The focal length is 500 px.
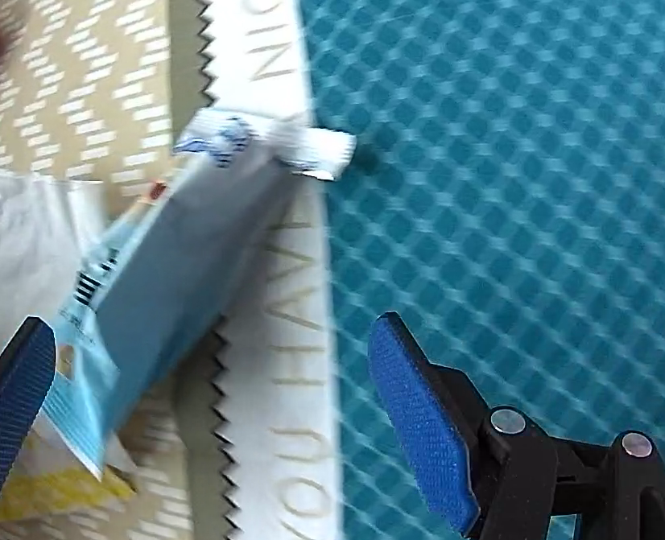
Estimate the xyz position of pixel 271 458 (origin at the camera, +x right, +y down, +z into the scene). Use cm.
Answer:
(-1.9, 7.1, 17.6)

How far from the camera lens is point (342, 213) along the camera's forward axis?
6.96 inches

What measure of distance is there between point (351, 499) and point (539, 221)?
0.116m

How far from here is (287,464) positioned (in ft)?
0.572

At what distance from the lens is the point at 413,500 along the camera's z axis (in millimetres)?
164

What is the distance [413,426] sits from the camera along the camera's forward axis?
0.098m

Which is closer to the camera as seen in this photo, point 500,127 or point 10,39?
point 500,127

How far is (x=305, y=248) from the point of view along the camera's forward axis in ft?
0.585

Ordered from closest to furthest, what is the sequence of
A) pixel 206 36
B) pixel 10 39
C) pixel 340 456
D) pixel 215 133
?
1. pixel 215 133
2. pixel 340 456
3. pixel 206 36
4. pixel 10 39

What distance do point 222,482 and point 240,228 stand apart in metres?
0.101

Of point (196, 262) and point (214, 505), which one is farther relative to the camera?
point (214, 505)

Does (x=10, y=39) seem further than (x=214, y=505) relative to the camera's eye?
Yes

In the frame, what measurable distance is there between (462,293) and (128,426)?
14.2 cm

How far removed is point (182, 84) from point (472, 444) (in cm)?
18.2

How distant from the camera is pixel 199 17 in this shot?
19.6cm

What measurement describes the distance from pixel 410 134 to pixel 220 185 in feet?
0.235

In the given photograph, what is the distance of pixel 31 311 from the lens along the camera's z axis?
169 millimetres

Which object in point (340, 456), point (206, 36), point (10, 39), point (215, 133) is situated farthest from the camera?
point (10, 39)

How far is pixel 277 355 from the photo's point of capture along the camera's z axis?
0.178 metres

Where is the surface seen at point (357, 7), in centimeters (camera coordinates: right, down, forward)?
(1.4, -10.3, 18.0)

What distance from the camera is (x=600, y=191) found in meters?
0.157

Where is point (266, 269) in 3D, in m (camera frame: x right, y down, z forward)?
(-0.024, 0.000, 0.181)

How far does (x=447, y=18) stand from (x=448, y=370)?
13.8cm
